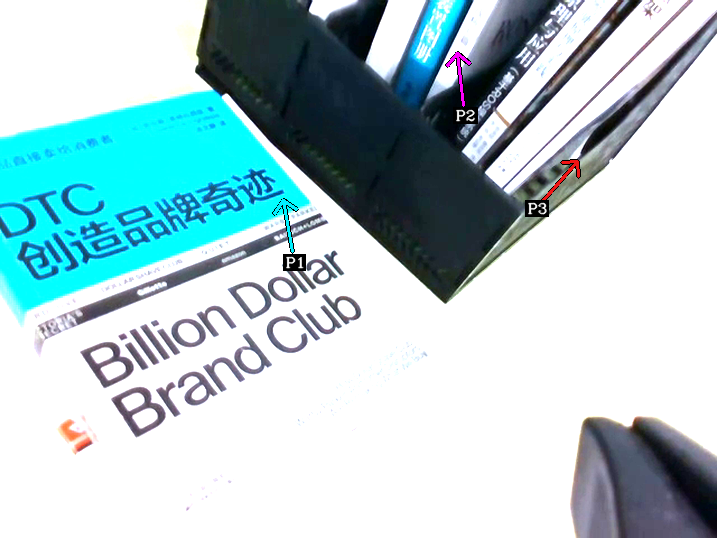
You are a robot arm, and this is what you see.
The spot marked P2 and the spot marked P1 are 5.4 in apart.
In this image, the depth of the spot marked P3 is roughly 16.1 in.
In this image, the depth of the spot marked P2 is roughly 16.2 in.
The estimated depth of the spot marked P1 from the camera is 15.8 in.
